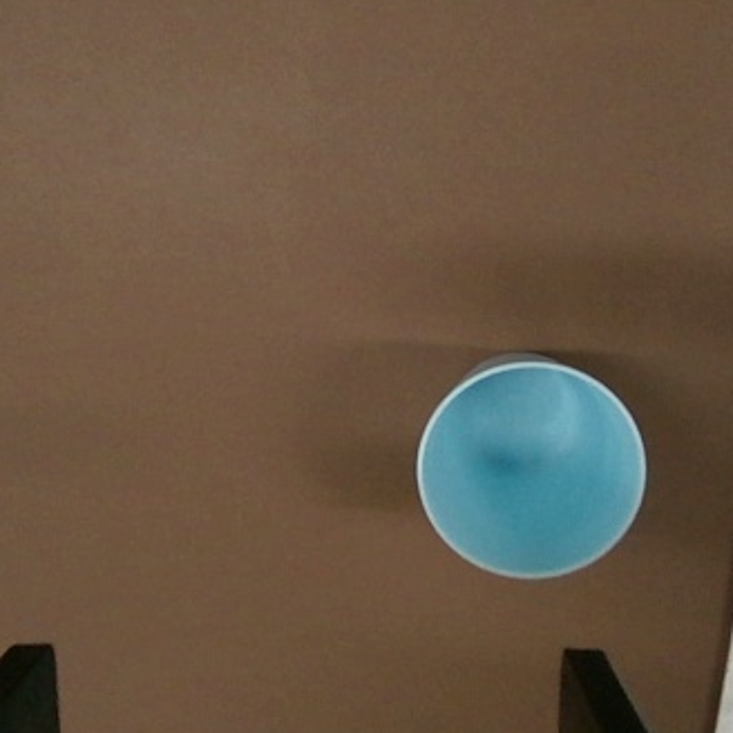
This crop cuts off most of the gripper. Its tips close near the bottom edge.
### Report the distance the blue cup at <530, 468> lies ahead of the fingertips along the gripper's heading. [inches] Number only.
8.3

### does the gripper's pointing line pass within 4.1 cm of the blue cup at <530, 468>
no

